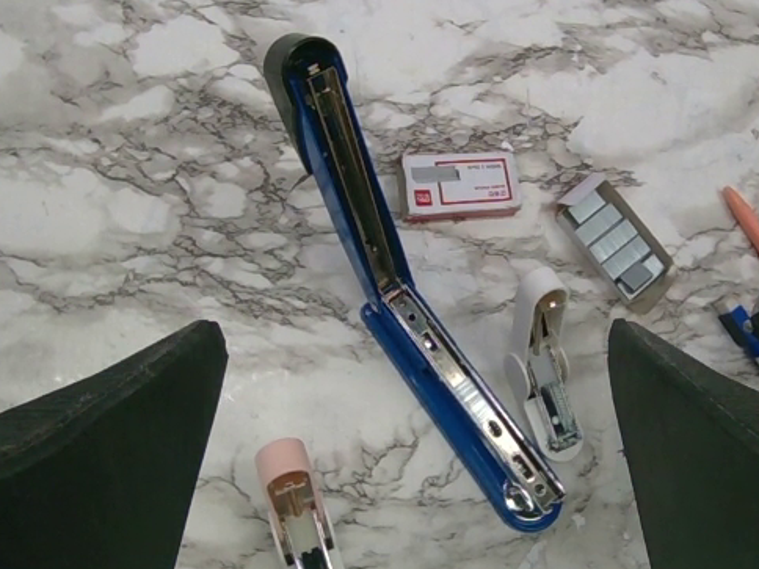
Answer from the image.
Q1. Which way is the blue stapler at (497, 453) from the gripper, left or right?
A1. Right

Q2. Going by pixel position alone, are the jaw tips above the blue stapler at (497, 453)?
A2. Yes

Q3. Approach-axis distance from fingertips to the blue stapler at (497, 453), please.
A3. 6.1 centimeters

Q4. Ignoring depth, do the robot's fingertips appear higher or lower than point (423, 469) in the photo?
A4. Higher

